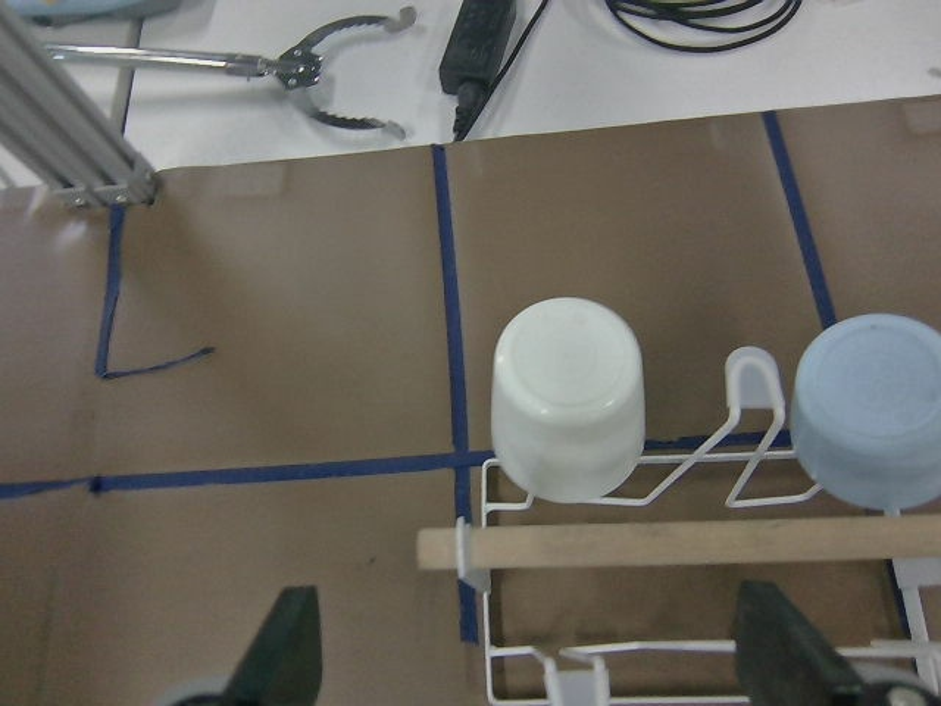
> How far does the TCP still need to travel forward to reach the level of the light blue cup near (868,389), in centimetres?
Close to 10.7 cm.
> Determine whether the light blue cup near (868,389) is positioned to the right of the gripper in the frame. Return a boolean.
true
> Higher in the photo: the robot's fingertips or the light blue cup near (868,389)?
The light blue cup near (868,389) is higher in the photo.
